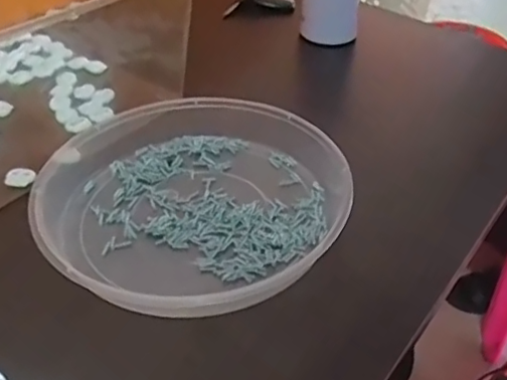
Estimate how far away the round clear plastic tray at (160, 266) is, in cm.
47.6
